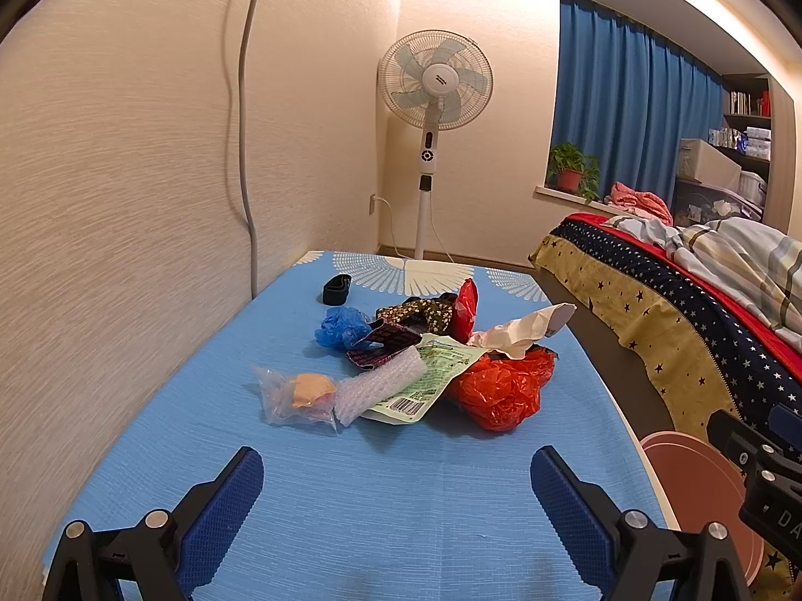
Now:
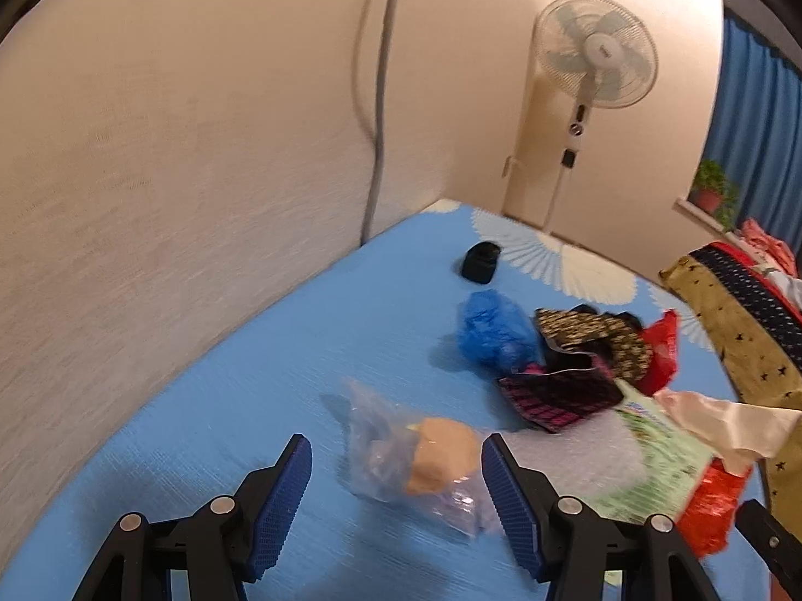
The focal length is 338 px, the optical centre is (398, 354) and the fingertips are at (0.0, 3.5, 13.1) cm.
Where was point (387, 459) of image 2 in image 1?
[280, 399]
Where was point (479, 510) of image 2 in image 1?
[336, 413]
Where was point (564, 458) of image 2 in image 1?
[372, 377]
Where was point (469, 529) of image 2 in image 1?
[335, 426]
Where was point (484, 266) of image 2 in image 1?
[337, 292]
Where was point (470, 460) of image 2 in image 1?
[324, 388]
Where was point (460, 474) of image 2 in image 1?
[319, 394]
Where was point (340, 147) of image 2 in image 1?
[224, 236]
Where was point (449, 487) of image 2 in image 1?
[314, 400]
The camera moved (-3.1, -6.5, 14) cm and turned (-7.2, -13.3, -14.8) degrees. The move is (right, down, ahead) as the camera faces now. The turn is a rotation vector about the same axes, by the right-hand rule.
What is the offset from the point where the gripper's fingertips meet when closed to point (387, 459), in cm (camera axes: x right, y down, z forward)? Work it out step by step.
In image 1: (280, 399)
Lens distortion: small
Without the rotation = (280, 399) rotated by (7.2, 13.3, 14.8) degrees = (361, 335)
Disparity in y = 335 − 459 = -124 px
Pixels from centre = 335 − 354 = -19 px
Depth = (focal length × move down − pixels from centre × move ahead) / disparity = (338 × (-6.5) − (-19) × 14) / (-124) = (-2197 − (-266)) / (-124) = -1931 / (-124) = 15.6 cm
Right of the camera ≈ -0.5 cm
Down from the camera ≈ 5.0 cm
From the fingertips = (right, down, depth) − fingertips = (-0.5, 5.0, 15.6) − (0.0, 3.5, 13.1) = (-0.5, 1.5, 2.5) cm
Between the fingers? no
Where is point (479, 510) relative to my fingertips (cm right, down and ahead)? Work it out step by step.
In image 1: (336, 413)
Lens distortion: too large to triangulate
Depth ≈ 14.2 cm
Right of the camera ≈ 3.7 cm
Down from the camera ≈ 7.2 cm
From the fingertips = (right, down, depth) − fingertips = (3.7, 7.2, 14.2) − (0.0, 3.5, 13.1) = (3.7, 3.7, 1.1) cm
Between the fingers? no
